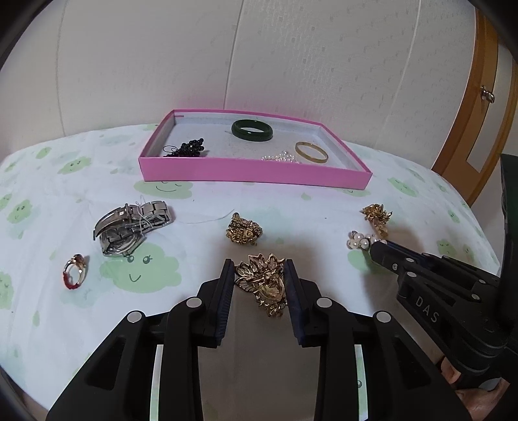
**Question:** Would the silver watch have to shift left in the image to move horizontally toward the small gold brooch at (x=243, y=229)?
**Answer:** no

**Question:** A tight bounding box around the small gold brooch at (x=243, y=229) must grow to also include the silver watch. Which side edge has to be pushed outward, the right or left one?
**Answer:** left

